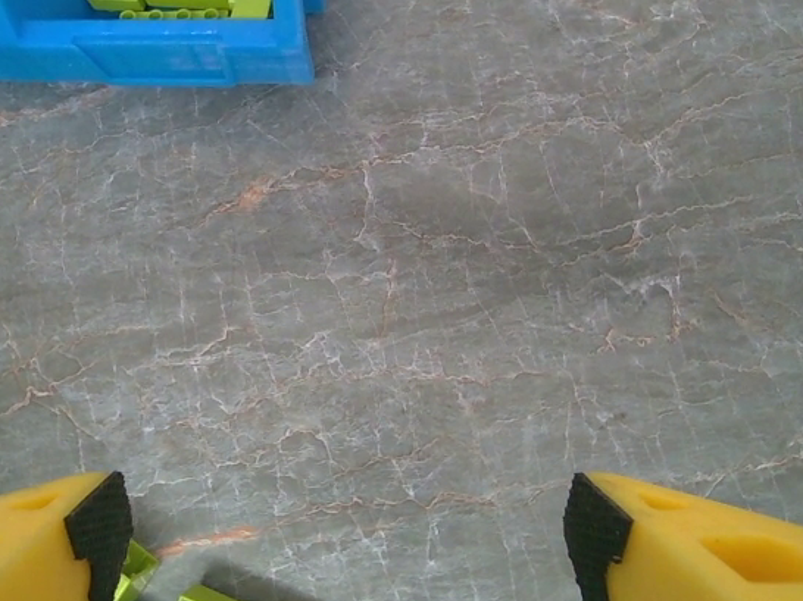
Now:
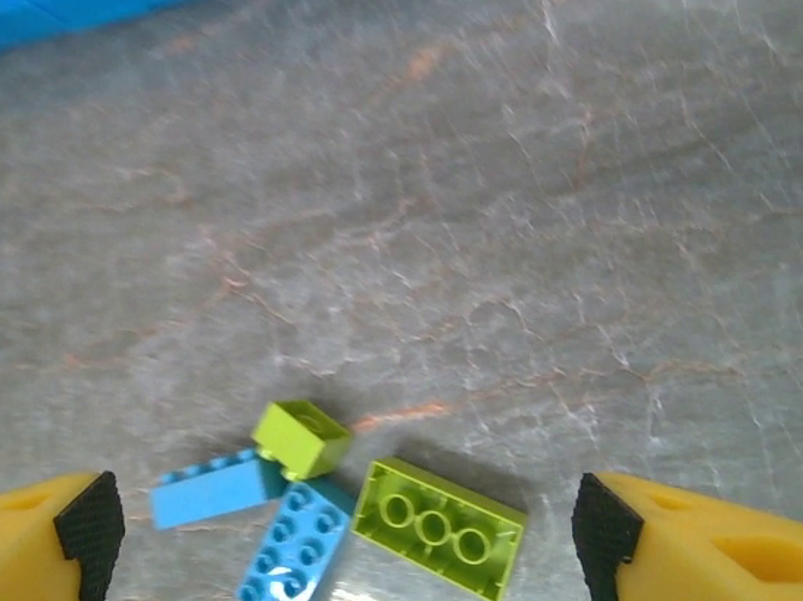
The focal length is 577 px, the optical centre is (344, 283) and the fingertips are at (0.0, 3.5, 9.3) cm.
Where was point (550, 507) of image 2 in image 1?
out of view
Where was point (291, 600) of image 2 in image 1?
out of view
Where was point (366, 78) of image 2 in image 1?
[199, 199]
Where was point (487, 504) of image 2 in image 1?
out of view
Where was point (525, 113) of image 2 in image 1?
[342, 260]
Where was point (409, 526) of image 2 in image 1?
out of view
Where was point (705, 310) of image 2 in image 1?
[474, 450]
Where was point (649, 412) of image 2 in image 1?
[428, 538]
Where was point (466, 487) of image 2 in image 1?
out of view
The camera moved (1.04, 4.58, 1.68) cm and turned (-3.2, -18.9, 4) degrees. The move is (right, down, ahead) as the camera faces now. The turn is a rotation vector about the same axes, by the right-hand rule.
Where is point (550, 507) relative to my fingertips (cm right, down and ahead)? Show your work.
Match in image 1: out of view, so can't triangulate
Depth by eye ≈ 23.0 cm
Right of the camera = (x − centre x) × depth ÷ focal length = (550 − 344) × 23.0 ÷ 577 = 8.2 cm
Down from the camera = (y − centre y) × depth ÷ focal length = (507 − 283) × 23.0 ÷ 577 = 8.9 cm
Offset = (right, down, depth) − fingertips = (8.2, 8.9, 23.0) − (0.0, 3.5, 9.3) = (8.2, 5.4, 13.7) cm
Would closing now pinch that exact spot? no
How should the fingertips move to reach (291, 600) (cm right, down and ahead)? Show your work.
Match in image 1: out of view, so can't triangulate
Depth by eye ≈ 25.0 cm
Right of the camera ≈ -2.3 cm
Down from the camera ≈ 13.9 cm
Offset = (right, down, depth) − fingertips = (-2.3, 13.9, 25.0) − (0.0, 3.5, 9.3) = (-2.3, 10.4, 15.7) cm
Would closing now pinch that exact spot? no
